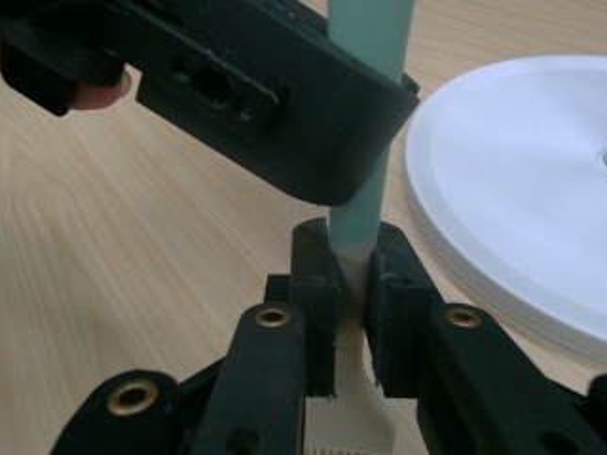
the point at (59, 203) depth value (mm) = 228
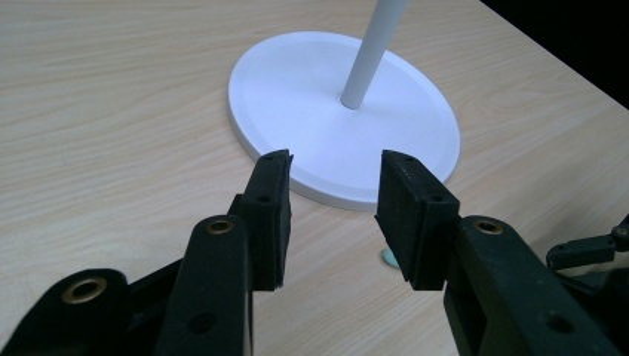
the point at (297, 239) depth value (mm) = 210
